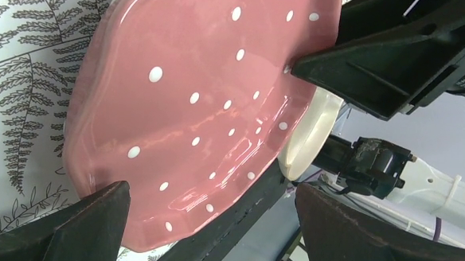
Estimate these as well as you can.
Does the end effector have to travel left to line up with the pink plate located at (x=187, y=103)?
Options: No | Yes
Yes

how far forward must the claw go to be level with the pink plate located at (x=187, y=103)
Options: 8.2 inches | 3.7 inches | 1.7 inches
1.7 inches

